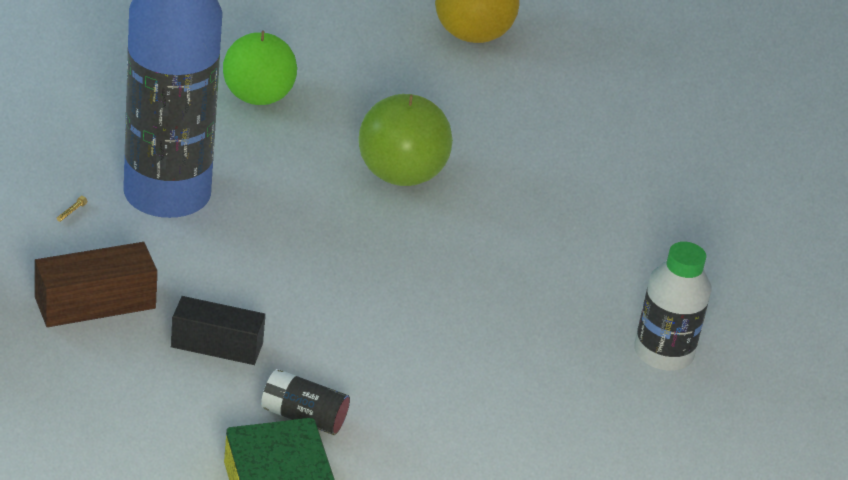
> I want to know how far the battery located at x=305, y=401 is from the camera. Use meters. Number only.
1.68
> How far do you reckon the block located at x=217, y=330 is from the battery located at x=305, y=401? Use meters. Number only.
0.10
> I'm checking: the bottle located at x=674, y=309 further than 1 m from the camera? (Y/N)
Y
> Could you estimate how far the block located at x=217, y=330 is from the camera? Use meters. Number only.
1.73
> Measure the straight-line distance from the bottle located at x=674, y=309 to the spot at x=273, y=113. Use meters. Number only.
0.46
